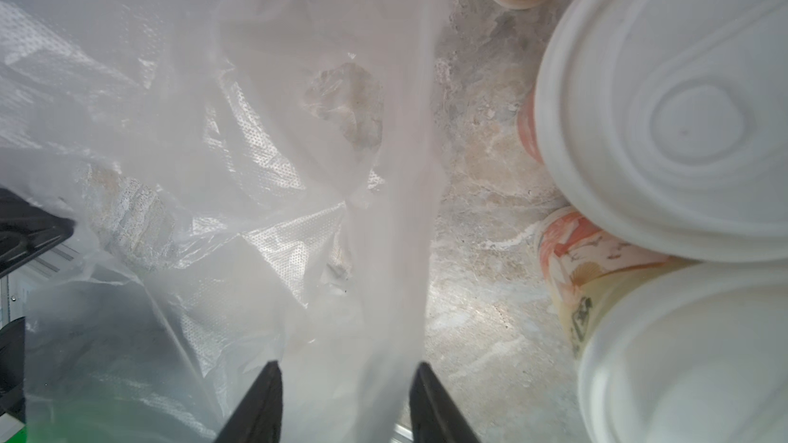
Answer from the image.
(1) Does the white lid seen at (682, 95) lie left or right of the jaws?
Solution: Right.
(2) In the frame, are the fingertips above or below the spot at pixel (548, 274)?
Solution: Below.
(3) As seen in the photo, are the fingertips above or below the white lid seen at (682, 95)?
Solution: Below.
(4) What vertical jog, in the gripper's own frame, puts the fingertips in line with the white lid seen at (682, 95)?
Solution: Up: 2.9 in.
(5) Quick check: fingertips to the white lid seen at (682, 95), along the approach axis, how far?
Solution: Approx. 0.8 in.
